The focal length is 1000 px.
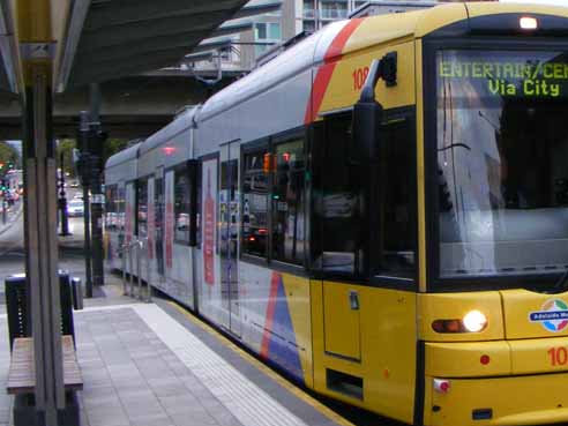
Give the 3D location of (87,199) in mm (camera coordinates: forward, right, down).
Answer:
(21726, -4250, -301)

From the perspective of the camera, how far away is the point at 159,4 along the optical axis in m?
7.65

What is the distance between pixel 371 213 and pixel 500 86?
1370 millimetres

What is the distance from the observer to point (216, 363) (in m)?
11.0

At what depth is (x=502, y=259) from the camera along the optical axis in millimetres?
7133

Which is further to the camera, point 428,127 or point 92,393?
point 92,393

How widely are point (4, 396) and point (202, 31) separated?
401 cm

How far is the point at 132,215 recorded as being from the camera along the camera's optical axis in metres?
24.3

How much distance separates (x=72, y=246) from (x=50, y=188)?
49.0m

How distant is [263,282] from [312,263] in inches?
78.2

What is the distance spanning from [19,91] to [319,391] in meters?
3.89

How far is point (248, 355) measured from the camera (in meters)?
11.6

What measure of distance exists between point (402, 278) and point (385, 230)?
0.46 metres

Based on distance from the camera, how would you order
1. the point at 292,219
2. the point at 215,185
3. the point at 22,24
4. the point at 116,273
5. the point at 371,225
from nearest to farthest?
the point at 22,24
the point at 371,225
the point at 292,219
the point at 215,185
the point at 116,273

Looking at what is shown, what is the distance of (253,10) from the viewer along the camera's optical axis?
1126 centimetres

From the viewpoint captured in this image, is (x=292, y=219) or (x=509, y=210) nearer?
(x=509, y=210)

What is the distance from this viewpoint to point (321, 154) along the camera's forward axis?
8.67m

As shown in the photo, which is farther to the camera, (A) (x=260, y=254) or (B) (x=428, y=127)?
(A) (x=260, y=254)

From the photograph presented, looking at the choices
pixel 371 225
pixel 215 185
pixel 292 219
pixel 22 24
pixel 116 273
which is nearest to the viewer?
pixel 22 24

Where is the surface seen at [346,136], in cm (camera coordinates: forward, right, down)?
(824, 52, -63)

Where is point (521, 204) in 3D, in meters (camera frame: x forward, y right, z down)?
(7.28, 1.75, -0.06)

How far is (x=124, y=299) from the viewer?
2012 cm

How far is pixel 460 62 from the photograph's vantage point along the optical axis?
7285mm
